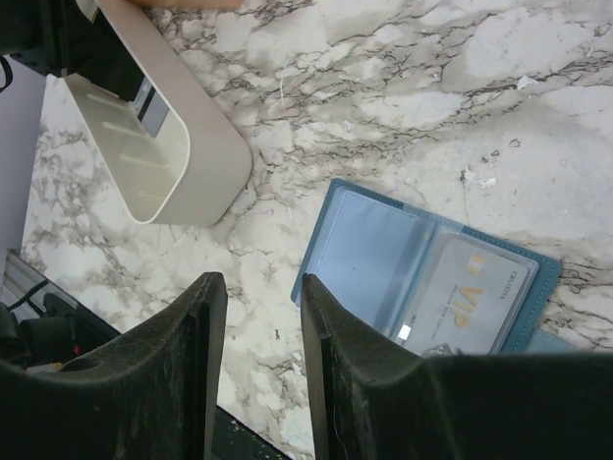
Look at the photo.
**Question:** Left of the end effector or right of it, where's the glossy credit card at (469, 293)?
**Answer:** right

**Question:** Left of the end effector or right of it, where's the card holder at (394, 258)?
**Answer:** right

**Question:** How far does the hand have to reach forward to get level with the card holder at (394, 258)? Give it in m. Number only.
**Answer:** 0.087

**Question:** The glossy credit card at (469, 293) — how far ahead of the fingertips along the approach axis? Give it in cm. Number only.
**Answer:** 5.5

